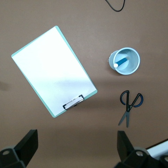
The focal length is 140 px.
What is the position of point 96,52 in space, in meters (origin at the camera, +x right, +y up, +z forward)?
(0.050, 0.126, 0.538)

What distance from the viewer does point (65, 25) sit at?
52.5 cm

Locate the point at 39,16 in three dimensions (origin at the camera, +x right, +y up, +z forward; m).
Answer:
(-0.170, 0.261, 0.521)

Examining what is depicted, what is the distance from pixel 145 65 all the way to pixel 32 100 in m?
0.491

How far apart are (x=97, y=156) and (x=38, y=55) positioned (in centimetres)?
51.4

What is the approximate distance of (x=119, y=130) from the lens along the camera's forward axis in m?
0.589

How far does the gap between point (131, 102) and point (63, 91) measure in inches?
11.42

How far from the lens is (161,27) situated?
518mm

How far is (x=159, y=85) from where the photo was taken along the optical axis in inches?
21.81

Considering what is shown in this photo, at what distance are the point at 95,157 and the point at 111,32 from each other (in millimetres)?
545

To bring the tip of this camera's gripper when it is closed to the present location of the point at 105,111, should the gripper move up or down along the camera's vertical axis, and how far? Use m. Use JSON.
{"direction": "down", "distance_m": 0.057}

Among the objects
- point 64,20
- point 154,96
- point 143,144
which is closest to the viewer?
point 64,20

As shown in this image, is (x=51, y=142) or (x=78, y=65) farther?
(x=51, y=142)

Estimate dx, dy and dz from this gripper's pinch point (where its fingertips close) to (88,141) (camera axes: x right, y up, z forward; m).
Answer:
(0.028, -0.196, 0.437)

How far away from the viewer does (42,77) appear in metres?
0.556

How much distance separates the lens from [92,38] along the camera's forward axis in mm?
530

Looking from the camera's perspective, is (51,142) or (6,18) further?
(51,142)

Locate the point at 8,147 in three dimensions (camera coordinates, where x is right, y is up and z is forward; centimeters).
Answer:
(-34.0, -28.4, 61.1)

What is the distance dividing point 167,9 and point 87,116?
52.7cm

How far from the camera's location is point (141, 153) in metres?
0.102

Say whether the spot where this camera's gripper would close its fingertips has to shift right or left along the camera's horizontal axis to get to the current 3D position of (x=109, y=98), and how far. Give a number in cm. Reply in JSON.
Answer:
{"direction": "right", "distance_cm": 11.6}

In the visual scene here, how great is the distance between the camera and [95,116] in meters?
0.581

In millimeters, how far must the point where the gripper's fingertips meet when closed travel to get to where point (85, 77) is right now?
398

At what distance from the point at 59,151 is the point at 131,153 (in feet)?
1.910

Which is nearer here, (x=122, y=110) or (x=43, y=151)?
(x=122, y=110)

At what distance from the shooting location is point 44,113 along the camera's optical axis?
58.2 cm

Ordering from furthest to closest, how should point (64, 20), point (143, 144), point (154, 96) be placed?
point (143, 144)
point (154, 96)
point (64, 20)
